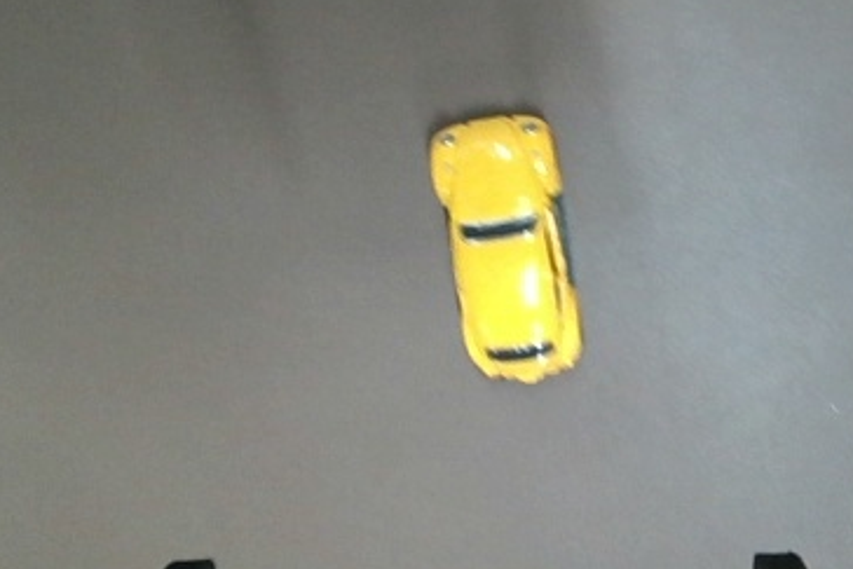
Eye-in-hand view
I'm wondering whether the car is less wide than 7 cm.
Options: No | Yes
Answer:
Yes
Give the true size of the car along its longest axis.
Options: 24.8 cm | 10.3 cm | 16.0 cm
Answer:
10.3 cm
